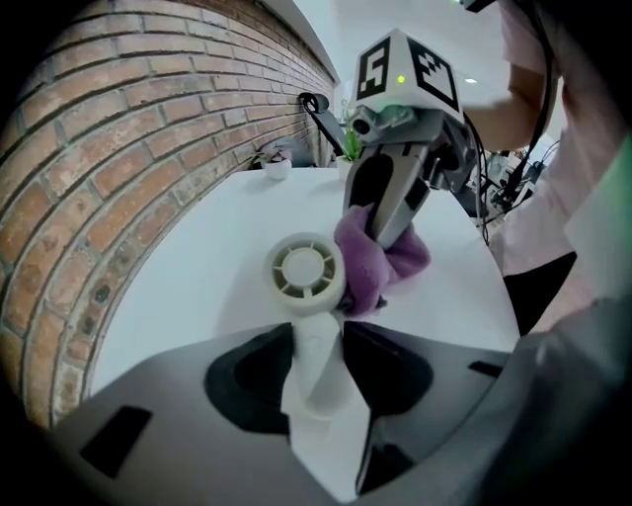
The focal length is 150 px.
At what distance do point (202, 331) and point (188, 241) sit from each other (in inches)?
6.72

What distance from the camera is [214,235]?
21.3cm

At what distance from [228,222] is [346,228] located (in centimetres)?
20.8

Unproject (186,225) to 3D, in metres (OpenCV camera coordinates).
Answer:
(-0.265, -0.051, 0.240)

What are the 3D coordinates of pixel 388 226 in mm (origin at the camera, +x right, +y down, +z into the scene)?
(58, -20, 112)

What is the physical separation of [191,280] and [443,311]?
0.30 m

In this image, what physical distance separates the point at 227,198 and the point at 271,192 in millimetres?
104

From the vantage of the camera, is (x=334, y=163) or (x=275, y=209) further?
(x=334, y=163)

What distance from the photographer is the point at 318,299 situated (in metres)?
0.10

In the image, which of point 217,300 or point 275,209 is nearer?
point 217,300

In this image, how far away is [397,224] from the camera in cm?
11.3

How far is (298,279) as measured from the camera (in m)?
0.11

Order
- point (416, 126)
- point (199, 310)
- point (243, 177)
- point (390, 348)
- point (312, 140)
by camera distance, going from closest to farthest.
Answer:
point (390, 348)
point (416, 126)
point (199, 310)
point (243, 177)
point (312, 140)

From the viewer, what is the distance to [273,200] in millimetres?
264

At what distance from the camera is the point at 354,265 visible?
11.1 cm

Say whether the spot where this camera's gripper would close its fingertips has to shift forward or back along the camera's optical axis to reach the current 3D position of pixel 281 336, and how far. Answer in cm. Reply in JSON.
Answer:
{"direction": "back", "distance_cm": 2.7}

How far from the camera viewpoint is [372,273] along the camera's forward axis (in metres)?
0.10

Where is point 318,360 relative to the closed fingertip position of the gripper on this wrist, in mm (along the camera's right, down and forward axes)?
(-7, 21, -22)

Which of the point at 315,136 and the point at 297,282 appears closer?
the point at 297,282

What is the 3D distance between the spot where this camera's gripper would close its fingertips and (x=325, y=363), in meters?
0.03

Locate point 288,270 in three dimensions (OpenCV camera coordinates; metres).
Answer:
(-0.022, 0.015, 0.114)

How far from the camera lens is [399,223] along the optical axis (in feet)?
0.37

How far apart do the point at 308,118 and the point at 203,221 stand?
50.11 inches

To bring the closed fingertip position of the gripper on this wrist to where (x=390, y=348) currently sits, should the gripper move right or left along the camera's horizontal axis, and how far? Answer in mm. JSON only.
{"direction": "right", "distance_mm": 25}

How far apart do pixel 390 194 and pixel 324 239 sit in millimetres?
66

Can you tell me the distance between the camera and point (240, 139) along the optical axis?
0.39 m

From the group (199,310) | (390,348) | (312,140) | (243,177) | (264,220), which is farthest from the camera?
(312,140)
